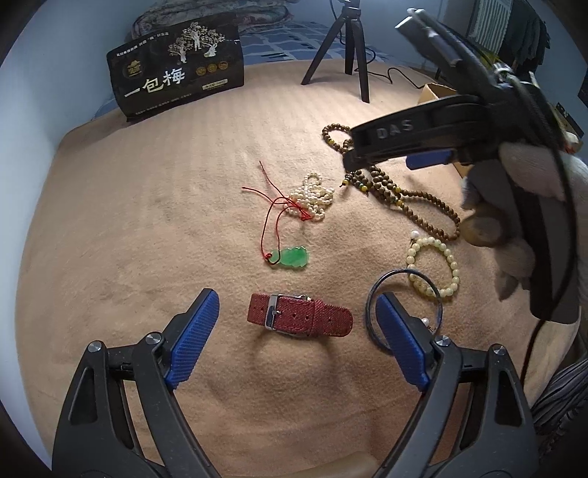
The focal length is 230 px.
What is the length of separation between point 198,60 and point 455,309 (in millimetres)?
498

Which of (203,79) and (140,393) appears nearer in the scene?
(140,393)

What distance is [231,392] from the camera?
13.2 cm

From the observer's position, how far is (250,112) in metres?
0.308

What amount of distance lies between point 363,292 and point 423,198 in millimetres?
133

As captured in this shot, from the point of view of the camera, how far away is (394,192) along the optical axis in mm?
219

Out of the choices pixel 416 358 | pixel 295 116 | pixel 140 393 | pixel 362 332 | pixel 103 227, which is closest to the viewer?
pixel 140 393

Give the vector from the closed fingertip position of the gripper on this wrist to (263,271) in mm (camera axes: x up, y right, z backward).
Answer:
(5, -25, -55)

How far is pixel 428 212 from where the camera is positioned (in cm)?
21.1

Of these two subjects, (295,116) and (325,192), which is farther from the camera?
(295,116)

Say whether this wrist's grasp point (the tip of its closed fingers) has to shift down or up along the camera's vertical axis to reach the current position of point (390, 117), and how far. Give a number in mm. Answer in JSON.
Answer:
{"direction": "up", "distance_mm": 92}

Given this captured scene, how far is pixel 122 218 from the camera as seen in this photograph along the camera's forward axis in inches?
8.05

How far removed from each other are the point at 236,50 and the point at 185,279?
377mm

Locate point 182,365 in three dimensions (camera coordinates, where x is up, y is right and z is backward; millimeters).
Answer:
(-50, -43, -68)

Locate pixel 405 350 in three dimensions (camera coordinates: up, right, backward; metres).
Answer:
(-0.049, 0.048, -0.078)

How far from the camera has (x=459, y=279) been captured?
0.170 metres

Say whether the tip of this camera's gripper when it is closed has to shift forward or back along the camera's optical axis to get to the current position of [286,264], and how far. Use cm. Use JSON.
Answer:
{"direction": "forward", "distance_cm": 5.5}

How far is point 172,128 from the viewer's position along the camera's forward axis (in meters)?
0.288

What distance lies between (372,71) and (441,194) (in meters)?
0.382

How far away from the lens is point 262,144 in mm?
268

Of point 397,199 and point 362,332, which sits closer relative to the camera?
point 362,332

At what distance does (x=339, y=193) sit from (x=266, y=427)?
224 mm

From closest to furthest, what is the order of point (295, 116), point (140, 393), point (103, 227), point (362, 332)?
point (140, 393), point (362, 332), point (103, 227), point (295, 116)

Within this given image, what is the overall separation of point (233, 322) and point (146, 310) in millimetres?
83

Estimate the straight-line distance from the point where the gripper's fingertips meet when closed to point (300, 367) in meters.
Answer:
0.065

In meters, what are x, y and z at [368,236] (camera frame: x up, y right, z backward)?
(0.000, 0.069, -0.199)

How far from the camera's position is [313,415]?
4.90 inches
